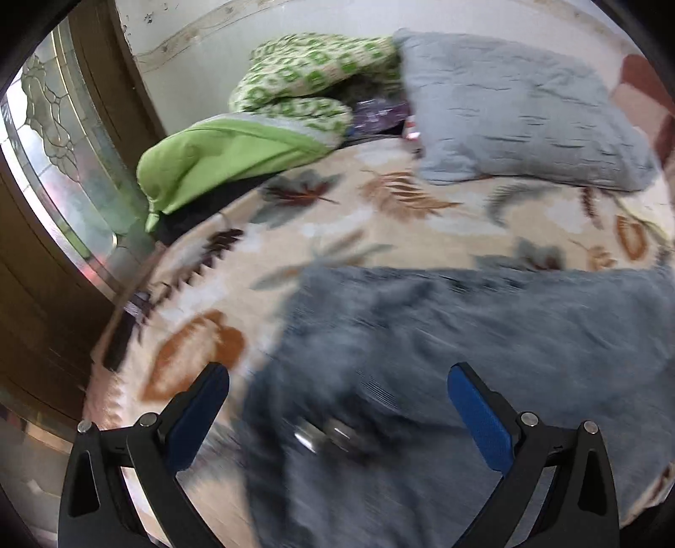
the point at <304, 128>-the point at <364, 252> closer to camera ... the point at <364, 252>
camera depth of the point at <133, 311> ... 32.0 cm
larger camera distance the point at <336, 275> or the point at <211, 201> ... the point at <211, 201>
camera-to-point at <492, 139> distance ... 31.6 cm
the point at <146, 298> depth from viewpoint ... 32.9 cm
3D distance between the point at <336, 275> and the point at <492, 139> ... 35.1 cm
